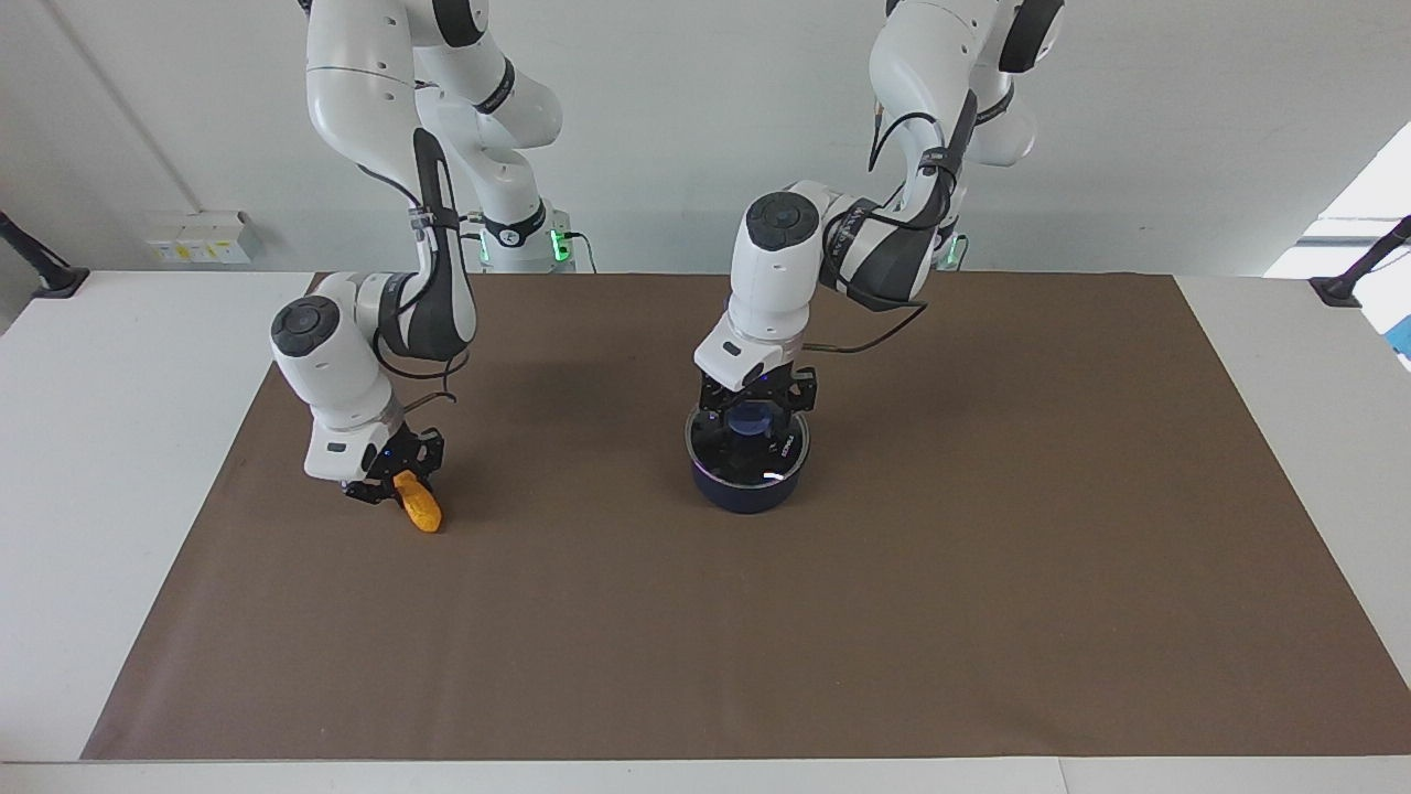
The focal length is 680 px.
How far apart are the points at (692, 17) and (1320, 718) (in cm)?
159.5
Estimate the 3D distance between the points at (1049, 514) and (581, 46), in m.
1.360
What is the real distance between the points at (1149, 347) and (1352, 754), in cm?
61.9
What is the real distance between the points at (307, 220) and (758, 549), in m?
1.701
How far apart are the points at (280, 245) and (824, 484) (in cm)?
180.5
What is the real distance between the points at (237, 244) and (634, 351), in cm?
144.1
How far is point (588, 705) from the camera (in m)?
0.810
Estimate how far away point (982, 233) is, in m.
2.003
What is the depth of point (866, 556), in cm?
92.4
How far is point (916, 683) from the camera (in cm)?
82.8
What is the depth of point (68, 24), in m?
1.466
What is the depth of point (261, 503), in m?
0.958
